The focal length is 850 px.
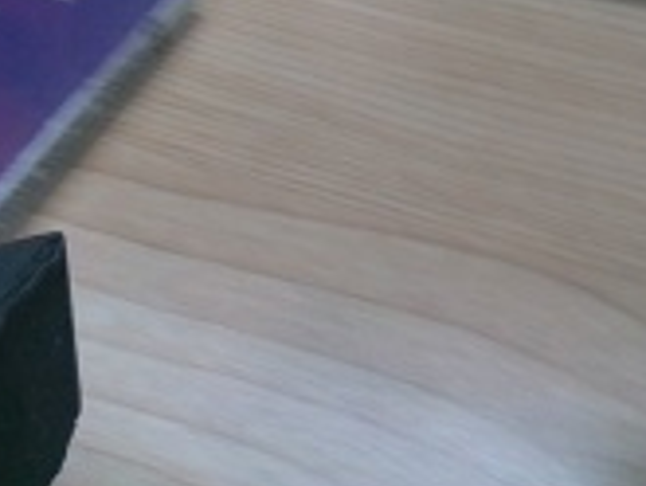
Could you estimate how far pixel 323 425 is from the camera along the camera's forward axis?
12.6cm

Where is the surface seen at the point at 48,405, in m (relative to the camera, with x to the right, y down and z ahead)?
(-0.026, 0.015, 0.080)

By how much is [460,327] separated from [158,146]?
0.213 ft

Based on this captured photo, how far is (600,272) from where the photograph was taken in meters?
0.135

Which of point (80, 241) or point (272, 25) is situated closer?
point (80, 241)

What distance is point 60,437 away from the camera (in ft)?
0.274

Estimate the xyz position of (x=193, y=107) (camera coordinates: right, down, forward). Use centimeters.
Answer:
(-2.5, -2.6, 16.2)

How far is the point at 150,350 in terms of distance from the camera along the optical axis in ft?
0.443

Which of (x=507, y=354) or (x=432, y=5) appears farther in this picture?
(x=432, y=5)

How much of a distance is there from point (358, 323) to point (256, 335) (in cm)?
1.6

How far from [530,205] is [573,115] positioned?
0.071 ft

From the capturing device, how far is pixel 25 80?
15.6 centimetres

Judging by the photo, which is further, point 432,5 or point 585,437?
point 432,5

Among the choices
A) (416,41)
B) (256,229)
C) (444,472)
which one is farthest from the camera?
(416,41)

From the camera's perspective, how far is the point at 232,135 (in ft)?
0.515

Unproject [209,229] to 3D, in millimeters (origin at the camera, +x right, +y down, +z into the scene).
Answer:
(-19, -2, 146)

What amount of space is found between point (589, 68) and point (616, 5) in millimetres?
18

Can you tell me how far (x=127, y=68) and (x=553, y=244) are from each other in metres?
0.084

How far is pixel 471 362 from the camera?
0.129 meters

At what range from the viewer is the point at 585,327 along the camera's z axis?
130 millimetres

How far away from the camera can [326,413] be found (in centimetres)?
12.7

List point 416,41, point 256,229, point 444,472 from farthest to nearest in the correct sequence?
point 416,41
point 256,229
point 444,472
